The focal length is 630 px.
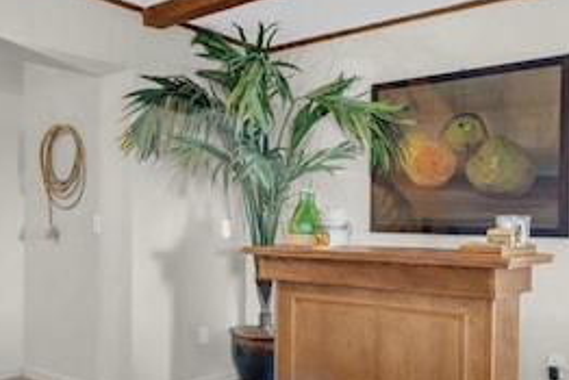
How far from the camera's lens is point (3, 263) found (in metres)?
4.59

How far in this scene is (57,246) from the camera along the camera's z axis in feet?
14.5

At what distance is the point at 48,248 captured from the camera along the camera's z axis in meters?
4.48

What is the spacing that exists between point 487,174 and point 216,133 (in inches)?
71.1

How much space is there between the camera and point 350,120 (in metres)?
3.56

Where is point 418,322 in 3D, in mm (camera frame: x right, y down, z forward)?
(593, 598, 2808)

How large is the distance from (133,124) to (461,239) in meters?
2.09

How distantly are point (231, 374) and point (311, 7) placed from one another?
8.59 feet

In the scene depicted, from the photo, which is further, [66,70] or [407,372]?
[66,70]

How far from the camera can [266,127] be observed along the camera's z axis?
376 centimetres

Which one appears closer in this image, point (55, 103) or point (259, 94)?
point (259, 94)

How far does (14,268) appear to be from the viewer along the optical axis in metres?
4.64

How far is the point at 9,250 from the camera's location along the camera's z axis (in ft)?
15.2

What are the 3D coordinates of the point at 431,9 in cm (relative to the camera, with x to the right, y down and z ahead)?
(89, -109, 397)

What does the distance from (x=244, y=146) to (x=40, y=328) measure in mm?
2133

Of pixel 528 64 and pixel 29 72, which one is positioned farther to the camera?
pixel 29 72

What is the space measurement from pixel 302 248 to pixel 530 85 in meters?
1.59

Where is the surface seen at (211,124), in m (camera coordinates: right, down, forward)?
(-0.50, -0.43, 4.29)

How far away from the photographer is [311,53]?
15.1 feet

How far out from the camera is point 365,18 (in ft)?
13.6

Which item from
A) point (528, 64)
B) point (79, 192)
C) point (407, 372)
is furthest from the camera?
point (79, 192)

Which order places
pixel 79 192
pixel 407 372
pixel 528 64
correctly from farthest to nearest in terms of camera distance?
pixel 79 192 → pixel 528 64 → pixel 407 372

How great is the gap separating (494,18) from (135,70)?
2.16m
